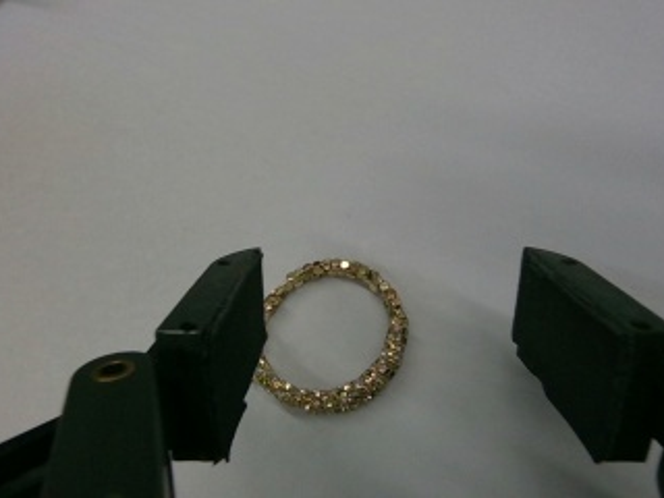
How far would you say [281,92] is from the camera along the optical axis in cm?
18.7

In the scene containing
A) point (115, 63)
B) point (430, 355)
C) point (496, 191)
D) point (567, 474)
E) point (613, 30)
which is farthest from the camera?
point (115, 63)

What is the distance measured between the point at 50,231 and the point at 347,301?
122mm

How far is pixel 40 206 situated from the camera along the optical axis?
7.25 inches

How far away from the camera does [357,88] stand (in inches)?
7.01

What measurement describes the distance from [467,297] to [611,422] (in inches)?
2.36

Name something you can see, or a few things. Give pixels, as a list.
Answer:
- gold ring [335, 333]

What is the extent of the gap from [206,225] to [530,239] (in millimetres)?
106

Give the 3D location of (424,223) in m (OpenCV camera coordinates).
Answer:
(0.029, -0.008, 0.141)

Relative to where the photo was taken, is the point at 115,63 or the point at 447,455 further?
the point at 115,63

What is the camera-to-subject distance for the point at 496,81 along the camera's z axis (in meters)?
0.16

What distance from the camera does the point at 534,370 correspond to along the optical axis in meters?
0.10

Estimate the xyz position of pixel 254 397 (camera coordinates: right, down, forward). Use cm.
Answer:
(-2.1, 4.1, 12.5)

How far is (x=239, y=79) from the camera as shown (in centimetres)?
19.7

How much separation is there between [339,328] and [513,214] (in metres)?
0.06

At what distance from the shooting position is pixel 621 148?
0.14 metres

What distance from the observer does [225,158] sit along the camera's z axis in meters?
0.17

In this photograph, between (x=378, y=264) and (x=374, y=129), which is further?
(x=374, y=129)
